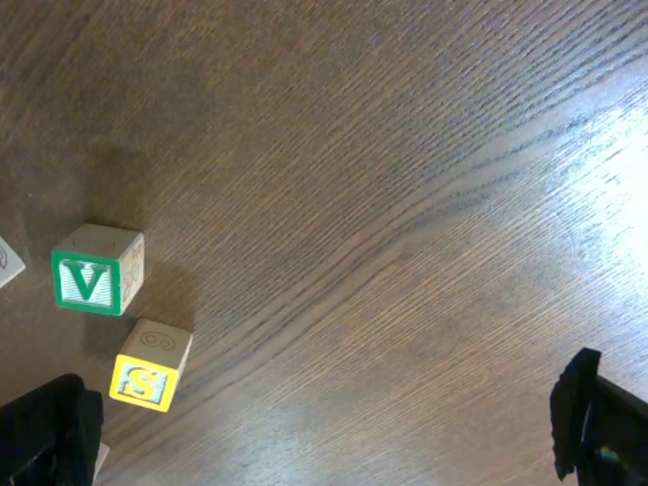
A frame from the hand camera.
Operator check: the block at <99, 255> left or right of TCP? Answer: left
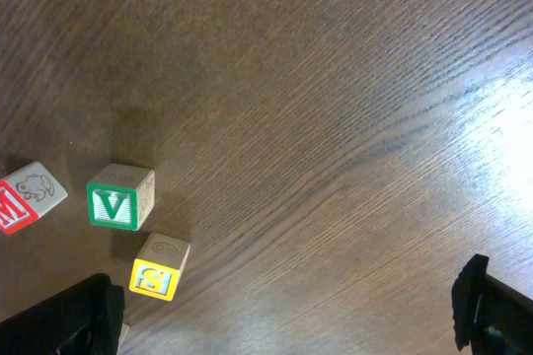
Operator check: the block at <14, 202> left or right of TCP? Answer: left
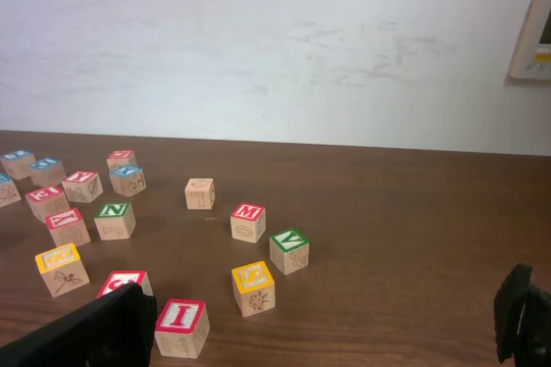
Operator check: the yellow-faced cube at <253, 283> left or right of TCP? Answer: left
